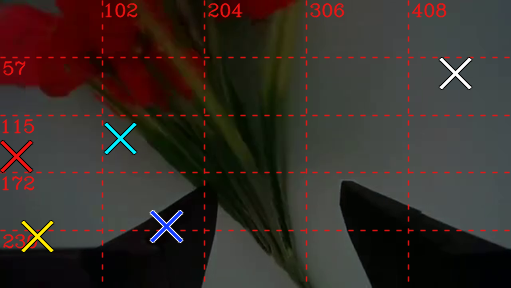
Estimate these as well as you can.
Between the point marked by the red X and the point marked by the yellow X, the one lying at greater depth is the point marked by the yellow X.
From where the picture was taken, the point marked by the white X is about 11.8 cm away.
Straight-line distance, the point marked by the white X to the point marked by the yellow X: 23.5 cm.
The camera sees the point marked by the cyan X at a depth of 12.3 cm.
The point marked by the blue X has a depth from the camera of 6.5 cm.
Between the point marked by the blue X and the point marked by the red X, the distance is 11.4 cm.
